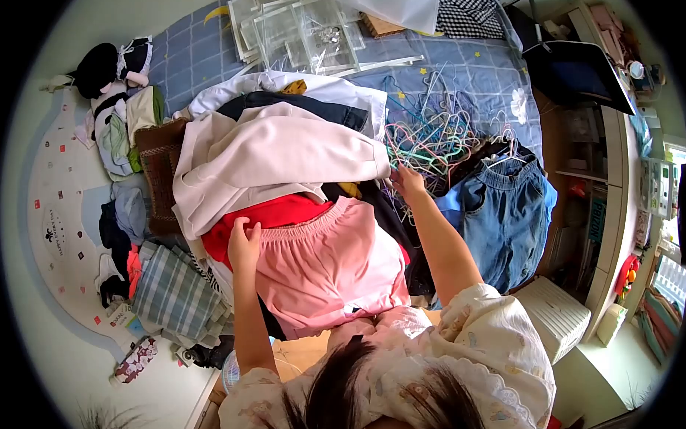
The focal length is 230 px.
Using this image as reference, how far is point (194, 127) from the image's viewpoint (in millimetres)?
531

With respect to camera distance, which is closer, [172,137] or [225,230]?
[225,230]

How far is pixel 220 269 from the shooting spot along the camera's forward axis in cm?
59.2

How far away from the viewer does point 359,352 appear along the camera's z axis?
23.2 cm

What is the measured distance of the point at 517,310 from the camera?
0.682 feet

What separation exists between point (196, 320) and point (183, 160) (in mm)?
724

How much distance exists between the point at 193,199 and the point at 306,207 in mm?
307

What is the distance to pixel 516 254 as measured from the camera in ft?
2.296

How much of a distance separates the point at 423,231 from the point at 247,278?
0.378m

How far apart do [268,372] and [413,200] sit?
0.475m

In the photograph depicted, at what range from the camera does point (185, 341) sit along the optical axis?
0.823 m

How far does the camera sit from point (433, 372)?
6.60 inches

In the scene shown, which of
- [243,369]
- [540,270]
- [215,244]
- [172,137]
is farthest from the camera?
[540,270]

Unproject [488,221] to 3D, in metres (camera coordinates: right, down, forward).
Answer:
(0.492, 0.026, 0.656)

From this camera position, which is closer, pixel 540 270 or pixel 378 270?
pixel 378 270

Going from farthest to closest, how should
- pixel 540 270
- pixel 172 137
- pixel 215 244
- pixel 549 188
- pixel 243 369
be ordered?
pixel 540 270
pixel 549 188
pixel 172 137
pixel 215 244
pixel 243 369

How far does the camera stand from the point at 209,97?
0.616 metres

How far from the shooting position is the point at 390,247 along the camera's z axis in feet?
2.094

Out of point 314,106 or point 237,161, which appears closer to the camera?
point 237,161

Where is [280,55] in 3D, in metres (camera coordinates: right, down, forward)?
(-0.217, -0.545, 0.619)

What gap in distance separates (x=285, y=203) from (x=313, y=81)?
417 mm

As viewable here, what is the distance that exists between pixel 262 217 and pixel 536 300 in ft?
6.177

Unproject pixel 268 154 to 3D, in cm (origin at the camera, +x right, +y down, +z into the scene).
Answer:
(-17.6, -14.3, 50.8)
